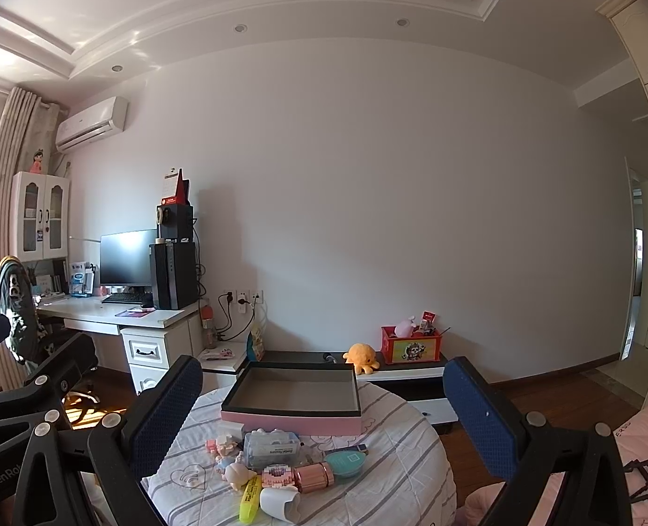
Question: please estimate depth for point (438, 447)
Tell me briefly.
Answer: Looks like 0.43 m.

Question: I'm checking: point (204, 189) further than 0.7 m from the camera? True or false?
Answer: true

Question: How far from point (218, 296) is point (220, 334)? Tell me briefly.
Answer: ~0.24 m

